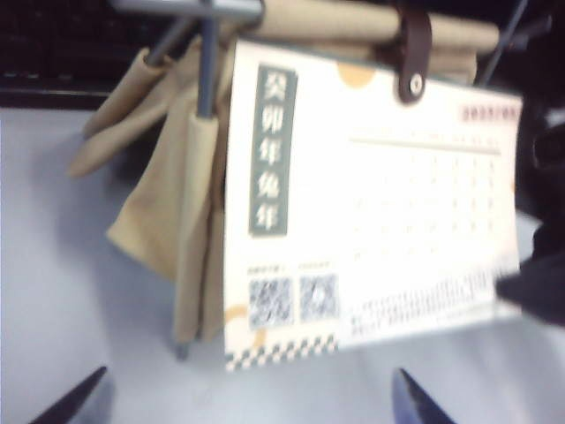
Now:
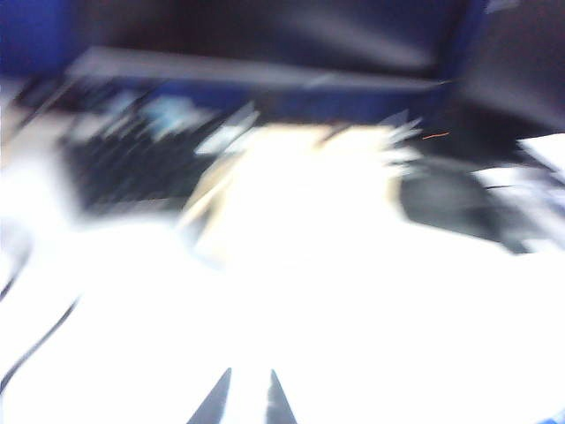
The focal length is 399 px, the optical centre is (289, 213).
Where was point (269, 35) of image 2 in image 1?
out of view
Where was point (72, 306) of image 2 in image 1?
out of view
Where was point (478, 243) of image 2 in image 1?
[526, 224]
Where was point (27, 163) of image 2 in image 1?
out of view
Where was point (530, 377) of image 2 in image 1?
out of view
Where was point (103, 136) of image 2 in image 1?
out of view
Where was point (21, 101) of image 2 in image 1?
out of view
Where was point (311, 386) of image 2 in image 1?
out of view
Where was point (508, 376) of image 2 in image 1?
out of view
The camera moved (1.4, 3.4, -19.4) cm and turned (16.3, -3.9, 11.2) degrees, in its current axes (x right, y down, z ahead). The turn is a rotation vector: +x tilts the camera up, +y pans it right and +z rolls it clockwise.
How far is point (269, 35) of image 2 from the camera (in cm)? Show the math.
Match in image 1: out of view, so can't triangulate
Depth ≈ 46.9 cm
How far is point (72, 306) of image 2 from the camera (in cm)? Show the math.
Match in image 1: out of view, so can't triangulate
Depth ≈ 32.6 cm
